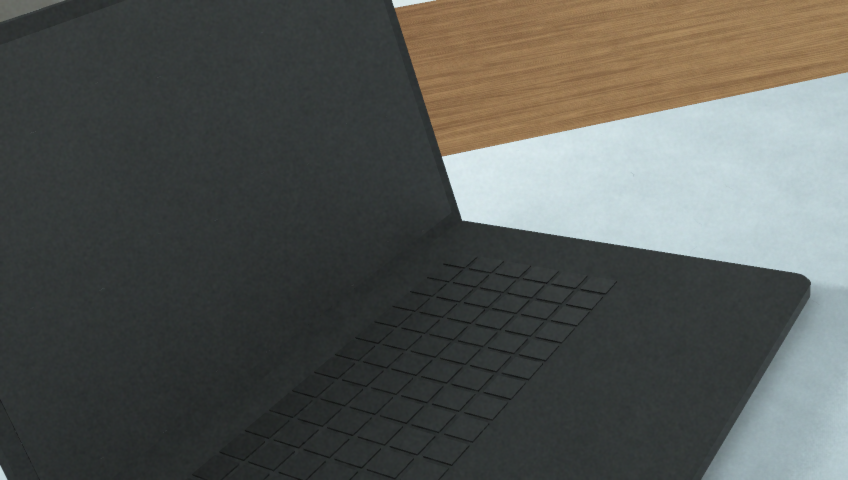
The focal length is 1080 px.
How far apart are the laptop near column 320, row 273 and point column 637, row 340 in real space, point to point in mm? 184
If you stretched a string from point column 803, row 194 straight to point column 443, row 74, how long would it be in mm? 3496
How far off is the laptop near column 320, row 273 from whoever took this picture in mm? 624
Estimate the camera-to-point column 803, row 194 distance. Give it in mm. 735
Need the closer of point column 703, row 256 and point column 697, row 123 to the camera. point column 703, row 256
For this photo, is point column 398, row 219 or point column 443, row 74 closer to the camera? point column 398, row 219
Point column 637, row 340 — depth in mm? 573
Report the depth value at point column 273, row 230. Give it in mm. 596
